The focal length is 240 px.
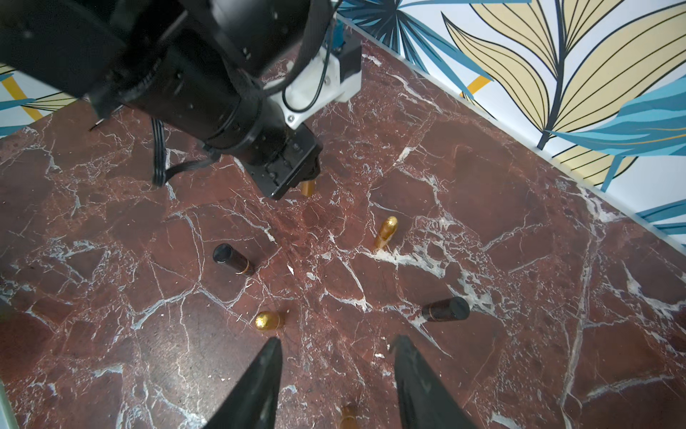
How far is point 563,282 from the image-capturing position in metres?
0.32

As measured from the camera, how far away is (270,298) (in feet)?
0.99

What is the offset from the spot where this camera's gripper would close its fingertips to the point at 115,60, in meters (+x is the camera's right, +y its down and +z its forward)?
(-0.095, -0.111, 0.007)

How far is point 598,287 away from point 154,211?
0.62 meters

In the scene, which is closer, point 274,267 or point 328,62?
point 328,62

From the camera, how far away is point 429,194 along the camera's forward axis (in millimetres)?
367

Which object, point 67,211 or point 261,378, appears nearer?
point 261,378

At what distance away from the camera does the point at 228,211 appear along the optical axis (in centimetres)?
34.7

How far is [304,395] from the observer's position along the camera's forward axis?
264mm

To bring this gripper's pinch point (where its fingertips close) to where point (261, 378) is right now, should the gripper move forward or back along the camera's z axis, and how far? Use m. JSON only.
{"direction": "back", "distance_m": 0.023}

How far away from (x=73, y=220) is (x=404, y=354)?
46.4 cm

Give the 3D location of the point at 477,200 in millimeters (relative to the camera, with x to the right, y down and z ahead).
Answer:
(213, -15, 365)

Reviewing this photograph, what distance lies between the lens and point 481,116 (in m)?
0.43

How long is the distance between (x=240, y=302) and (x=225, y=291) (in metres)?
0.02

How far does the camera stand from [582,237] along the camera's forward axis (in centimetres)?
34.7

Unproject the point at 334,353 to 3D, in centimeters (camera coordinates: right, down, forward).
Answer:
(-0.3, 15.4, 28.1)

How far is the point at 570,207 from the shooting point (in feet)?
1.20

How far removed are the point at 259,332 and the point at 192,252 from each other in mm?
135

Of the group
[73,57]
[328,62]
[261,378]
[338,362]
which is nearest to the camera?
[261,378]

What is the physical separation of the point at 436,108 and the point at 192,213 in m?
0.43

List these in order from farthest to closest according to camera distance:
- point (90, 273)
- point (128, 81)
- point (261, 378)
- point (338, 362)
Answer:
point (90, 273), point (338, 362), point (128, 81), point (261, 378)

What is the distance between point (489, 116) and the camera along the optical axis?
455 millimetres

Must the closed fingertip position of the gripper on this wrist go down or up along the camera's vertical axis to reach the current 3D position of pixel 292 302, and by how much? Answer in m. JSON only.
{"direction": "down", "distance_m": 0.055}

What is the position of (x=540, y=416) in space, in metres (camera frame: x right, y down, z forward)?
(0.223, 0.209, 0.264)

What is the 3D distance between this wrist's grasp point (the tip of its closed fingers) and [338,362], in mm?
214

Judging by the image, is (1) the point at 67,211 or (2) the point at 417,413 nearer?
(2) the point at 417,413

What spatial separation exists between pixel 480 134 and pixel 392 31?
0.893 ft
